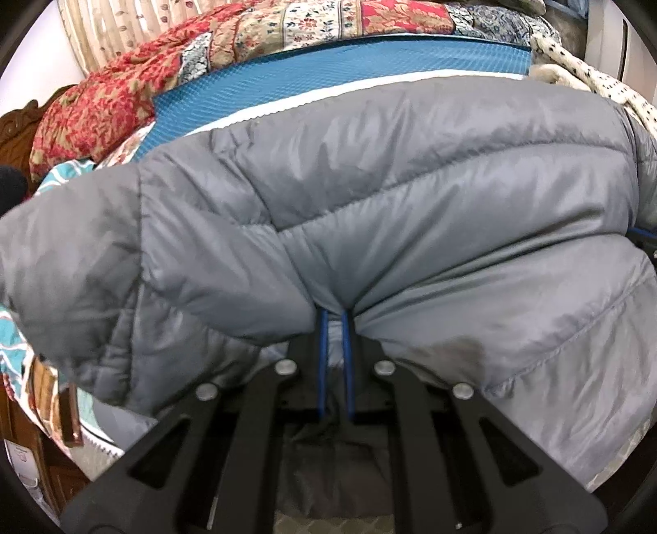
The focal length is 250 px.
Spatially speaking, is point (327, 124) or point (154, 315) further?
point (327, 124)

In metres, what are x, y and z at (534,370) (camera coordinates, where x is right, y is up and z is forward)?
(0.094, -0.051, 0.080)

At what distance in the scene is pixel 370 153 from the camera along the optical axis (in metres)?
0.09

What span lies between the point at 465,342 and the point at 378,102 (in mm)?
108

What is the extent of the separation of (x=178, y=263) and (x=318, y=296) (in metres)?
0.06

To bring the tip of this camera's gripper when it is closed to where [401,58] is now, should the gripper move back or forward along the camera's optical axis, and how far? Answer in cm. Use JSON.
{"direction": "forward", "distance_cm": 18.6}

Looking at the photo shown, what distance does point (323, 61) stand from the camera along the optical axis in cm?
36.3

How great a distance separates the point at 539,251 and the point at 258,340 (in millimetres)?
133

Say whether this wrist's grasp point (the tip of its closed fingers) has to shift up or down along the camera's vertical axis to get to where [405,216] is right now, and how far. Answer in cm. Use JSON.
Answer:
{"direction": "up", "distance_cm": 5.1}

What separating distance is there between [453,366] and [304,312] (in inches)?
2.60

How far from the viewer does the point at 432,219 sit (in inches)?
3.57

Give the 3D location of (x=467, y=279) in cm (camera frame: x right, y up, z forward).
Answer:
(6.0, -0.8, 10.0)

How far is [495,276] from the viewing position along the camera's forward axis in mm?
96

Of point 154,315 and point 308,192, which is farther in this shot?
point 308,192

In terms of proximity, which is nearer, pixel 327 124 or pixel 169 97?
pixel 327 124

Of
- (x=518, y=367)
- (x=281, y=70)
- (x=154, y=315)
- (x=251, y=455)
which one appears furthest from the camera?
(x=281, y=70)

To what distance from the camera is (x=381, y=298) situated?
10.9 centimetres

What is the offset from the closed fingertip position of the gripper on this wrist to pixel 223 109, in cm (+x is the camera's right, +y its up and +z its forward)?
(-17.8, 28.3, 20.3)

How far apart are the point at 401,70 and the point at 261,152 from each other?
0.34 m

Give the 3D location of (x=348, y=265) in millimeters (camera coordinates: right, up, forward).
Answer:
(6, -2, 99)

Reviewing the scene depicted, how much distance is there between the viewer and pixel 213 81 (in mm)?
437

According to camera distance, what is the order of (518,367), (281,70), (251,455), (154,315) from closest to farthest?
(251,455) < (154,315) < (518,367) < (281,70)

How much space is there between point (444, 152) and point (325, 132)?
1.88 inches

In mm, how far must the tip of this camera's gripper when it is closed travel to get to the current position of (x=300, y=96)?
306

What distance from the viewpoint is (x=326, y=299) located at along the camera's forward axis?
0.345ft

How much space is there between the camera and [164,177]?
7.4cm

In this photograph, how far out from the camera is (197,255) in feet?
0.23
